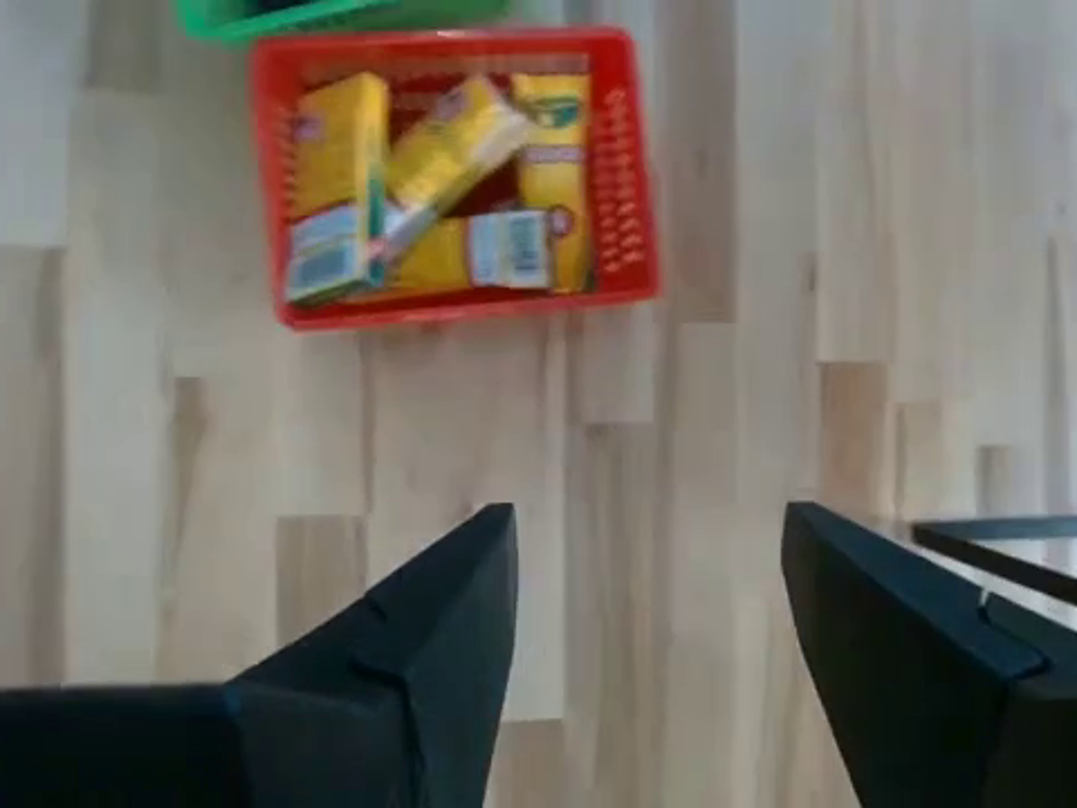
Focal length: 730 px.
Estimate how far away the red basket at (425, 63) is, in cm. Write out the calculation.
Physical size ≈ 15.1 cm
Edges: (263, 187), (643, 155)
Apparent size = √((643 − 263)² + (187 − 155)²) = 381 px
Depth = focal length × physical size / apparent size = 730 × 15.1 / 381 = 28.9 cm
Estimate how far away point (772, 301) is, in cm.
36.8
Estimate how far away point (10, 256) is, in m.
0.309
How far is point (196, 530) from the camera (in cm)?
32.2
